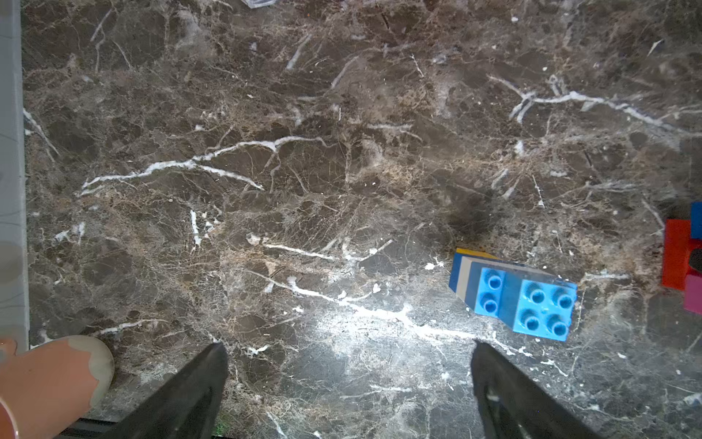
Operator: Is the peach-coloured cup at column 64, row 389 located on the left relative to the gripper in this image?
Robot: Yep
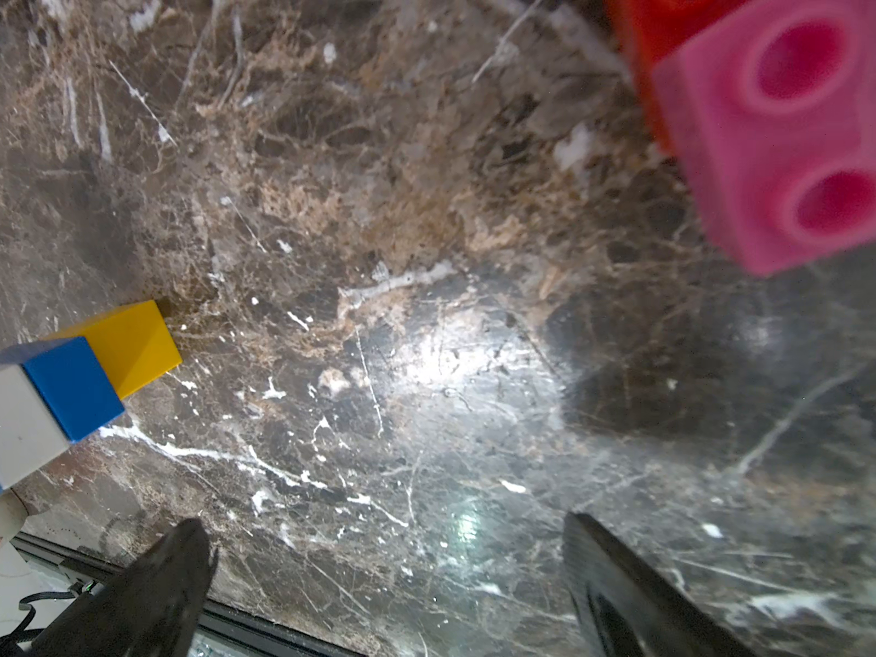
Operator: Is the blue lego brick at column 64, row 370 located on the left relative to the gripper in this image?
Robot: Yep
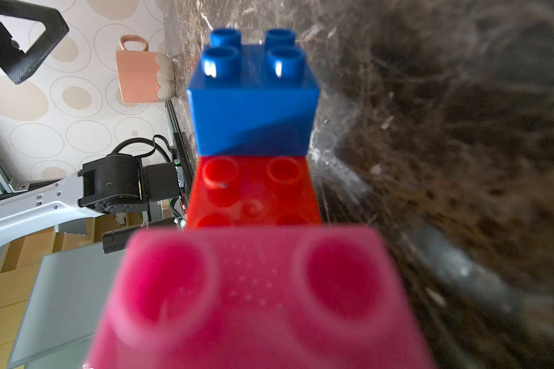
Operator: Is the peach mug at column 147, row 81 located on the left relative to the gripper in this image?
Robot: Yep
